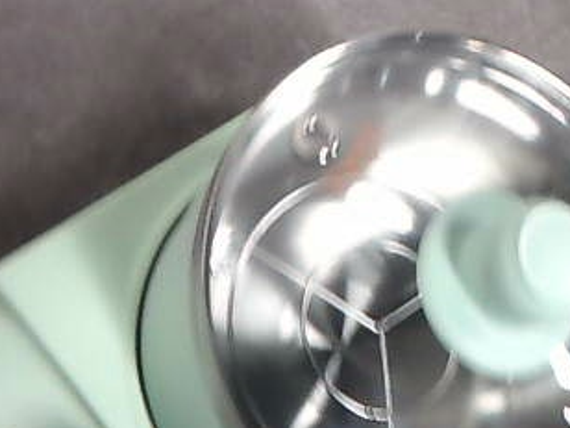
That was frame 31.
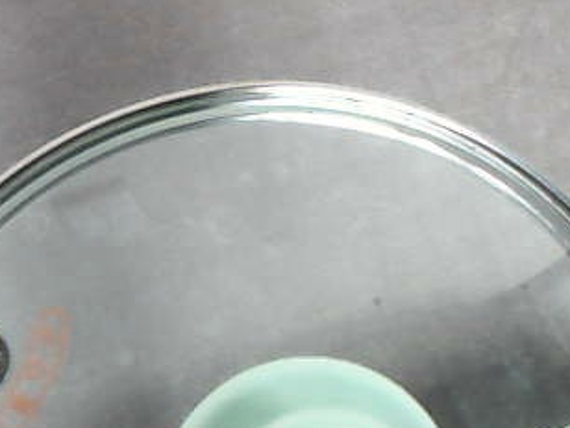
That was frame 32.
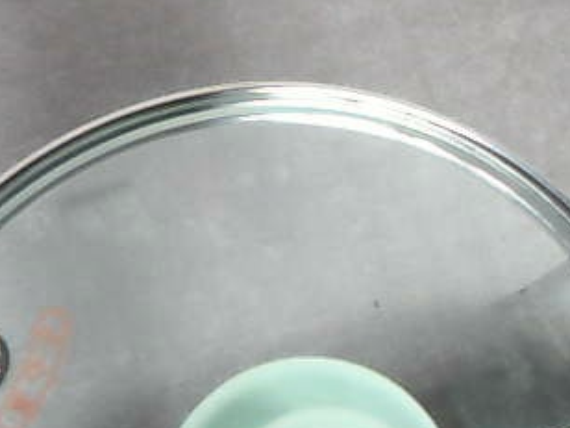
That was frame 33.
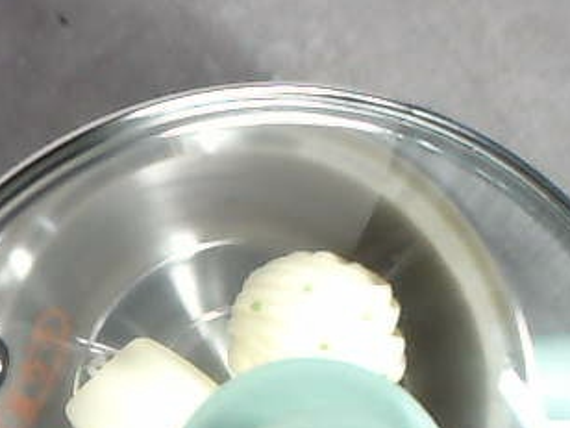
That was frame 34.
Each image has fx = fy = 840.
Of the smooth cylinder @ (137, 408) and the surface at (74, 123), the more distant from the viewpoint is the surface at (74, 123).
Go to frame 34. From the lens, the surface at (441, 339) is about 233 mm away.
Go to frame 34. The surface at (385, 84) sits 402 mm from the camera.
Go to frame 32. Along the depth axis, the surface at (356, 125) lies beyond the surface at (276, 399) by 48 mm.
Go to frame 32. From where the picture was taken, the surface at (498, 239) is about 415 mm away.
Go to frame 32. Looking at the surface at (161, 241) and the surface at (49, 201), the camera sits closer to the surface at (49, 201).
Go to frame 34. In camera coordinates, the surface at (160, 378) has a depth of 241 mm.
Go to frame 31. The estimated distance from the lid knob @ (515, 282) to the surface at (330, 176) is 74 mm.
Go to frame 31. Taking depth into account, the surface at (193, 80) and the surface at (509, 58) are 170 mm apart.
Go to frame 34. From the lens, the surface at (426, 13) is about 414 mm away.
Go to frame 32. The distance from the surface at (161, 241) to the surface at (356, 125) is 247 mm.
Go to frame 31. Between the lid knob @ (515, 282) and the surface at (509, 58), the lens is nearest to the lid knob @ (515, 282).
